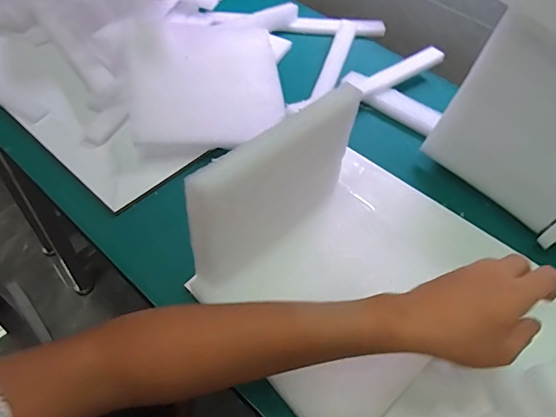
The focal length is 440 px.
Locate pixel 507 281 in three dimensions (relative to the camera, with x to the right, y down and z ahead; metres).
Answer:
(0.169, 0.054, 0.328)

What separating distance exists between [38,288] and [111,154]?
92.9 centimetres

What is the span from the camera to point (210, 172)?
0.349 m

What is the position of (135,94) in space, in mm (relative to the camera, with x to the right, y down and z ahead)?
(-203, -162, 616)

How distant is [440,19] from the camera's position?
98.2 cm

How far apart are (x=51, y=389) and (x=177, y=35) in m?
0.492

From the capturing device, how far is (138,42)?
0.615 m

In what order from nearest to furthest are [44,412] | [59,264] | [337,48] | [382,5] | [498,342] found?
[44,412]
[498,342]
[337,48]
[382,5]
[59,264]

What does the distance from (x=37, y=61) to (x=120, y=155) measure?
286 millimetres

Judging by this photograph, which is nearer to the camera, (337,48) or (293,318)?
(293,318)

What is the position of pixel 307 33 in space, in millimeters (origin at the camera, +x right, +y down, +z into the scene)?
(53, -317, 793)

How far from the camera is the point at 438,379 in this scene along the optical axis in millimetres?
404

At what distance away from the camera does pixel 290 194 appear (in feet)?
1.442

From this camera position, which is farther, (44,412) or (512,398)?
(512,398)

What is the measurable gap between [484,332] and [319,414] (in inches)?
6.14

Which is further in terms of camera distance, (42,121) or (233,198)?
(42,121)

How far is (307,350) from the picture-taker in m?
0.322

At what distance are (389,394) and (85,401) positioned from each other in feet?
0.812

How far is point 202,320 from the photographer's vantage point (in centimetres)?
32.1

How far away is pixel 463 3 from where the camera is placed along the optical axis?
93.9 centimetres

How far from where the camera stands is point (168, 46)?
613mm

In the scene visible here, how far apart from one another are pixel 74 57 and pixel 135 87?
0.376 feet

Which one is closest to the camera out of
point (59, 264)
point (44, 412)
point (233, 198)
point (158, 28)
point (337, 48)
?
point (44, 412)
